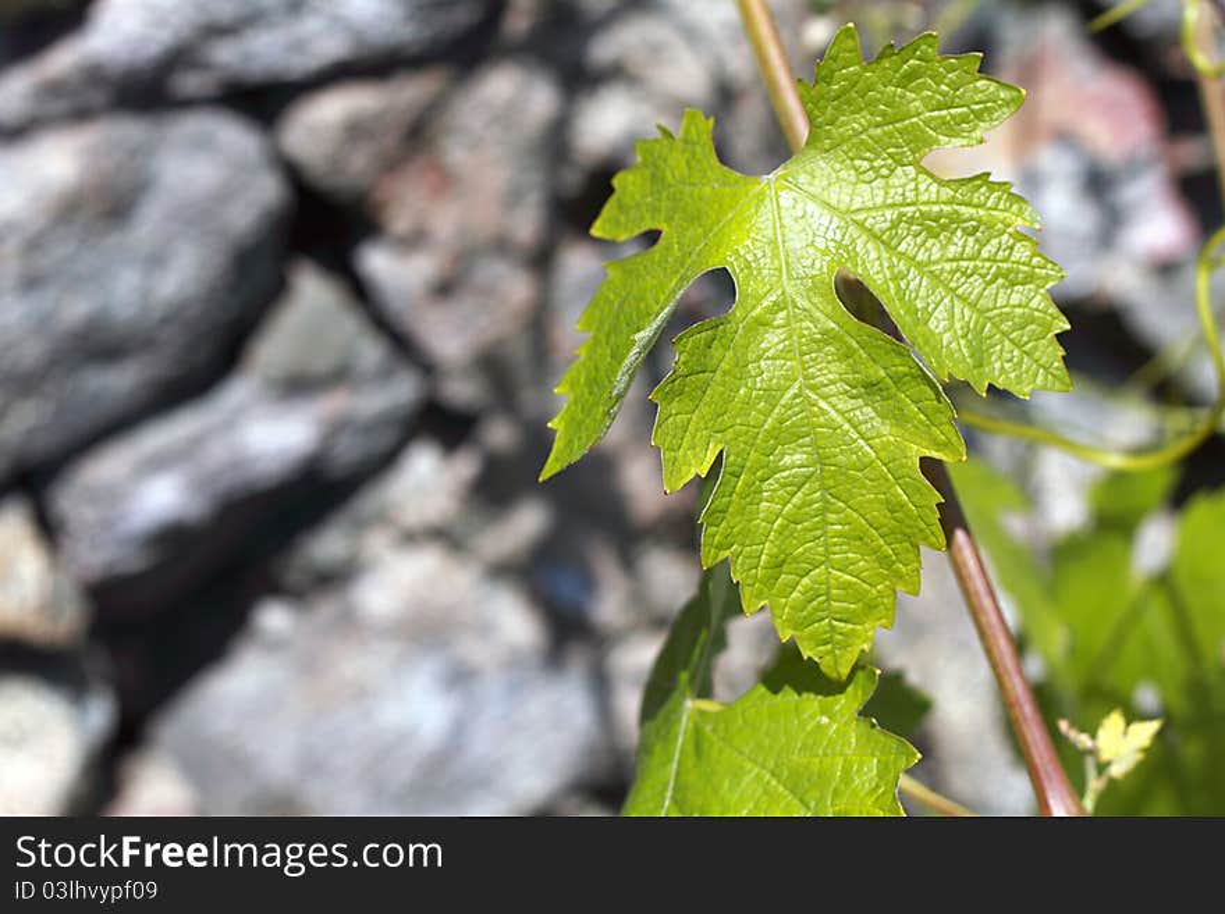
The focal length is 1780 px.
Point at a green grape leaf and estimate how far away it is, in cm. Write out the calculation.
Position in the image: (803, 348)
Edges: (748, 610), (892, 47)
Size in the image = √((892 − 748)² + (610 − 47)²) = 581 px
Actual size ≈ 11.4 cm
Depth = focal length × actual size ÷ size in the image = 1780 × 11.4 ÷ 581 = 34.9 cm
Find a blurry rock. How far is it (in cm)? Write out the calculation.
Position in the image: (391, 704)
Edges: (153, 729), (592, 683)
Size in the image = √((592 − 153)² + (729 − 683)²) = 441 px
Actual size ≈ 21.2 cm
Depth = focal length × actual size ÷ size in the image = 1780 × 21.2 ÷ 441 = 85.6 cm
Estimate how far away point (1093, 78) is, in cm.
84.8
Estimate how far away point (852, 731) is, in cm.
36.0
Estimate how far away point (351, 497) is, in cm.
86.4
